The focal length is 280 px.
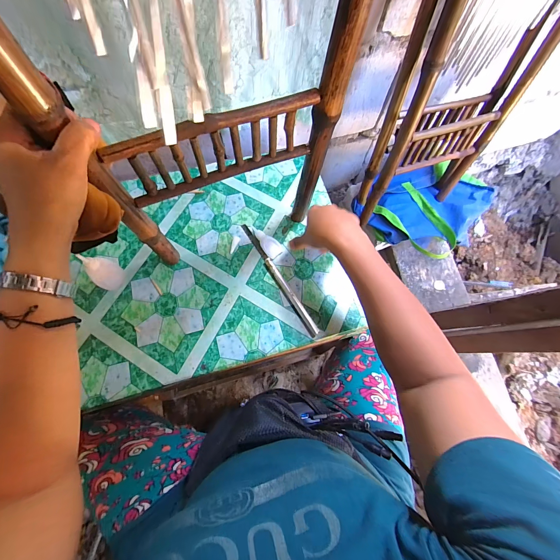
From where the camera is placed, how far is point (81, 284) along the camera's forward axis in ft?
1.562

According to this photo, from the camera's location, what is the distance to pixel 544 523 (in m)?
0.171

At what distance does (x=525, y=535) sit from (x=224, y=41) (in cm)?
63.3

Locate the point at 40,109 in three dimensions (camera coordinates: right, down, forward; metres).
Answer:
(-0.175, -0.125, 0.205)

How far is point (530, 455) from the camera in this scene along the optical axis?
0.732 feet

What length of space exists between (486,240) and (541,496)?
1143 millimetres

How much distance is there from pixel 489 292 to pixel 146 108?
118.9cm

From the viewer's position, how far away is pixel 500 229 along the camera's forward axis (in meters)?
1.147

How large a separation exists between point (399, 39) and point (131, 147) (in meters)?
0.571

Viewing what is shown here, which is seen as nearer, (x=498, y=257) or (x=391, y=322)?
(x=391, y=322)

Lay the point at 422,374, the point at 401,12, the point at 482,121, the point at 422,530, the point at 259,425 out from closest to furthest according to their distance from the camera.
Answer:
1. the point at 422,530
2. the point at 422,374
3. the point at 259,425
4. the point at 401,12
5. the point at 482,121

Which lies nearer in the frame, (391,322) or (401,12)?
(391,322)

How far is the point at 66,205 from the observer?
0.234 meters

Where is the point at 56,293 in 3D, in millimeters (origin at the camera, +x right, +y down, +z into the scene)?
(-194, 12, 243)

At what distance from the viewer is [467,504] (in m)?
0.197

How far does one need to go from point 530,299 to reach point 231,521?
49.7cm

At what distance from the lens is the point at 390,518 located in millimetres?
233

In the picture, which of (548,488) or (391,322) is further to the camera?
(391,322)

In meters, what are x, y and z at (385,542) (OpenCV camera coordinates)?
(0.077, 0.192, 0.205)

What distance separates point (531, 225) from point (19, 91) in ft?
5.186

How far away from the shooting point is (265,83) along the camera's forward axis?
530mm

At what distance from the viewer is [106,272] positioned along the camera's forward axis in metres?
0.438

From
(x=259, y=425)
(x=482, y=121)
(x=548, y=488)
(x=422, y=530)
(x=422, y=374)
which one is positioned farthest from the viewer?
(x=482, y=121)
